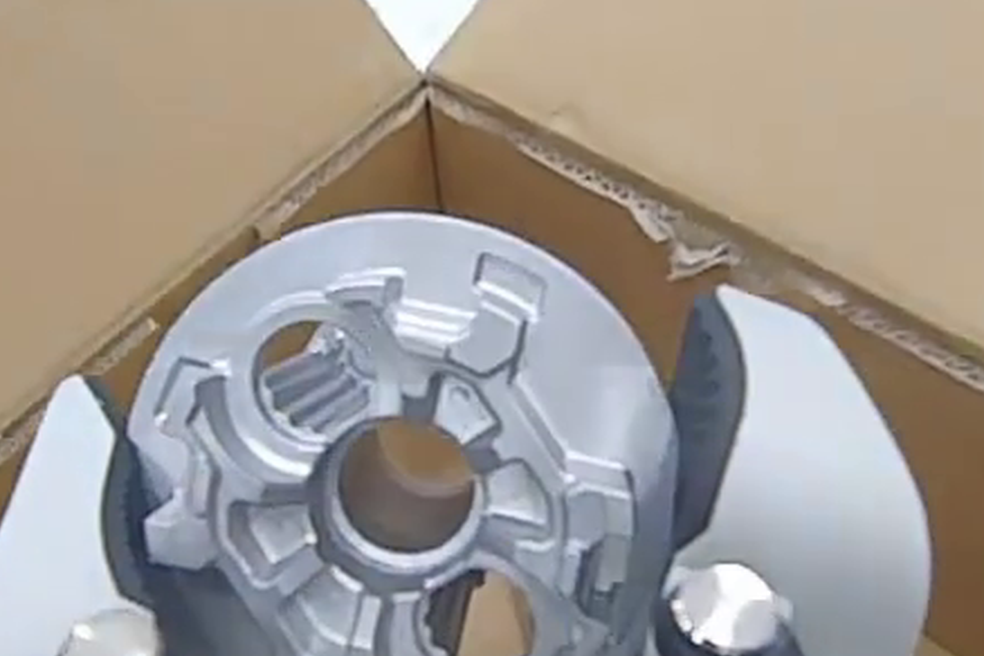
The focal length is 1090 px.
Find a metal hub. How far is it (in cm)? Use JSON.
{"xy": [324, 549], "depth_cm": 10.9}
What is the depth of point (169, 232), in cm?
37.0
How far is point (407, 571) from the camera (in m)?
0.11
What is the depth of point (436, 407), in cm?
10.7
